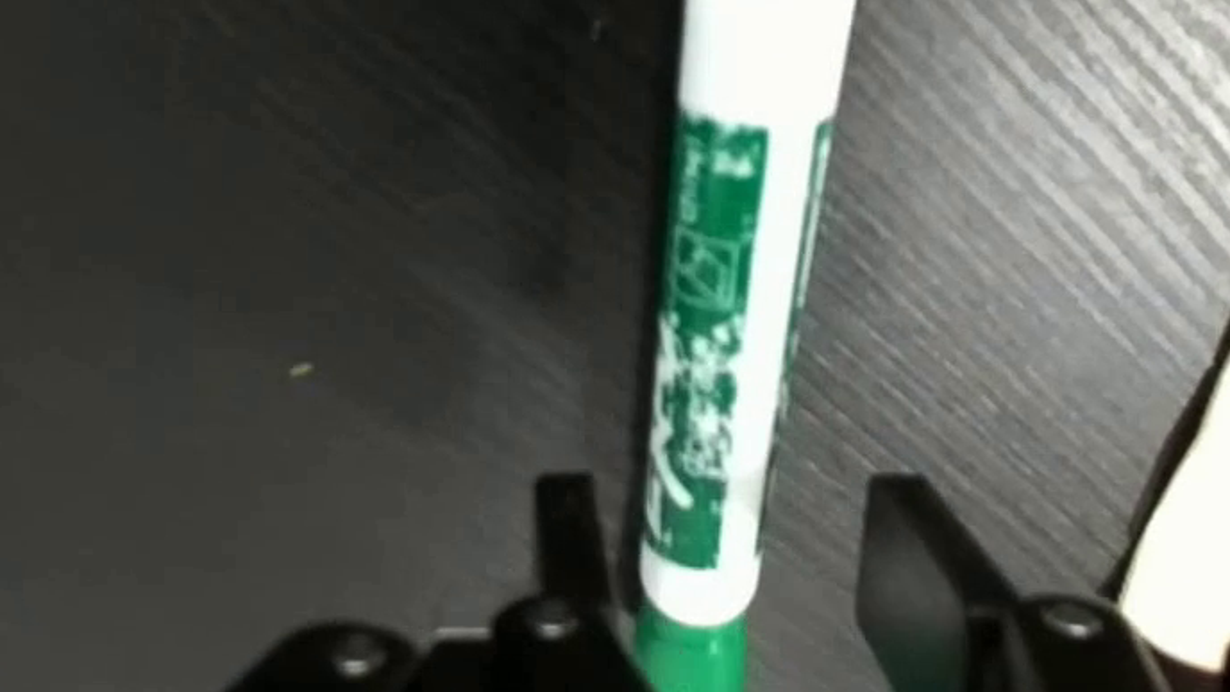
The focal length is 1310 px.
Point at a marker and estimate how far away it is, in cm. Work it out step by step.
Pixel: (748, 286)
Opposite edges: (652, 322), (792, 337)
Size in the image = √((792 - 652)² + (337 - 322)²) = 141 px
Real size ≈ 1.8 cm
Depth = focal length · real size / size in the image = 1310 · 1.8 / 141 = 16.7 cm
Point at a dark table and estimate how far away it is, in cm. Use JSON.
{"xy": [138, 215], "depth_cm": 17.0}
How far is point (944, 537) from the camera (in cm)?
14.6
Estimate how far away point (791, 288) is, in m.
0.16
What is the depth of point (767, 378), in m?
0.17
